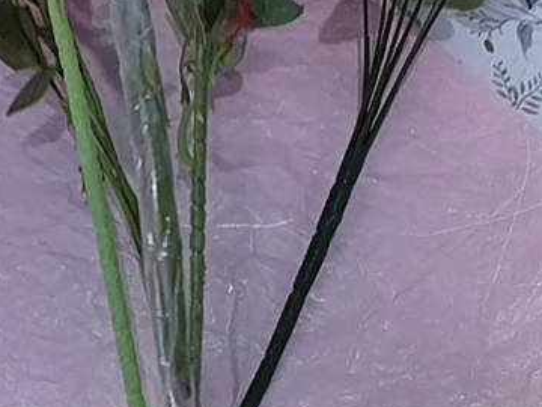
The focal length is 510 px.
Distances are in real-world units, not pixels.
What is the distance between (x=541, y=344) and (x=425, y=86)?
138 mm

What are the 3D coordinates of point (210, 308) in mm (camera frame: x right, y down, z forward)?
(-25, 43, 205)

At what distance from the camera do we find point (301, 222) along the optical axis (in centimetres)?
22.2

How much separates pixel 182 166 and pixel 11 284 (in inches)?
3.55

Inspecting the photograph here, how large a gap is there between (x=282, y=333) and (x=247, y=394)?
0.027 metres

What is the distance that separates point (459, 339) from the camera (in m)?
0.205

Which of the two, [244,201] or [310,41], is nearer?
[244,201]

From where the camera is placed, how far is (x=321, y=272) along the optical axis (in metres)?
0.214

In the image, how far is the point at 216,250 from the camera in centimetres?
21.4

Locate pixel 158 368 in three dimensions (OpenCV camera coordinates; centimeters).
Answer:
(-4.3, 6.4, 18.8)

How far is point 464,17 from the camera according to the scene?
28.7 centimetres

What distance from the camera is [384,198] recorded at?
230 millimetres

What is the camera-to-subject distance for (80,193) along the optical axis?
21.6 centimetres

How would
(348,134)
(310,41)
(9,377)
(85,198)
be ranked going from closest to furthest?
(9,377) → (85,198) → (348,134) → (310,41)

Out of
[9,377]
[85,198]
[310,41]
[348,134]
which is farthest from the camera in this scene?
[310,41]

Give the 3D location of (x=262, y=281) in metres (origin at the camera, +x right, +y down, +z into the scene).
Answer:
(-0.003, 0.032, 0.211)

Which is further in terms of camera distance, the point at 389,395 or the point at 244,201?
the point at 244,201

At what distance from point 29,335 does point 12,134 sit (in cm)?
9.9

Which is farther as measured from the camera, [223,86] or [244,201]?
[223,86]

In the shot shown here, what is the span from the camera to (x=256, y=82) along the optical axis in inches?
9.79

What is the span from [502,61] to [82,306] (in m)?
0.261

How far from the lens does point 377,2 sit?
0.273 metres

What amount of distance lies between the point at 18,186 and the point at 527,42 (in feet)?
0.983
